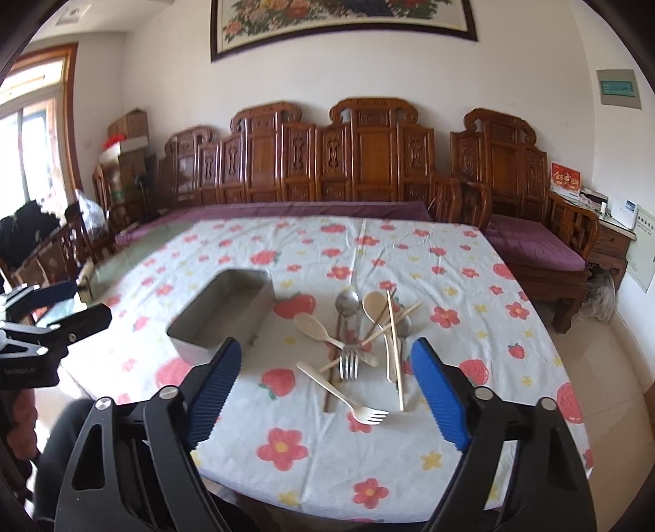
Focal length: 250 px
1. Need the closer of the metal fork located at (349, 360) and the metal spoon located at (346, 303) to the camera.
The metal fork sits closer.
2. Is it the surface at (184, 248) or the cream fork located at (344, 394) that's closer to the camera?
Looks like the cream fork located at (344, 394).
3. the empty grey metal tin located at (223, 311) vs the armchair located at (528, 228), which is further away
The farther one is the armchair.
